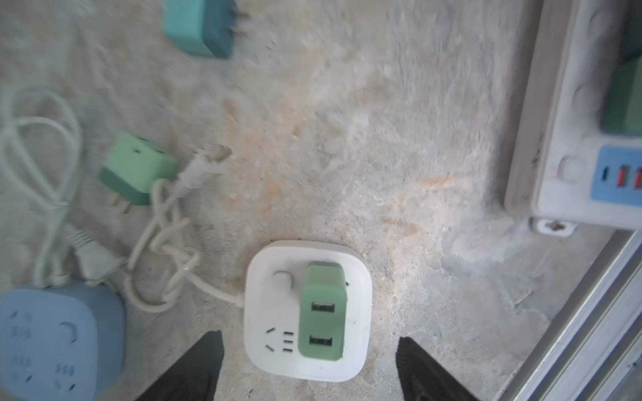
Prompt: Tell me how far into the scene pixel (67,268) sits, measured from the camera. No need to be exact.
Response: approximately 8 inches

Prompt: For this image, determine the depth of pixel (281,109). No need to be exact.
Response: approximately 8 inches

Prompt: Find the distance between pixel (256,231) and the camera. No need to be exact.
Response: approximately 8 inches

Prompt: Pixel (139,342) — depth? No need to be exact.
Response: approximately 9 inches

Prompt: How far back from the lens is pixel (359,196)? No need to be exact.
Response: approximately 8 inches

Prompt: Of pixel (252,273) and pixel (173,349), is the latter farther from the camera? Return a boolean.
Response: true

Prompt: How long would a straight line from pixel (359,196) to pixel (252,273) be? No need to be exact.
Response: approximately 4 inches

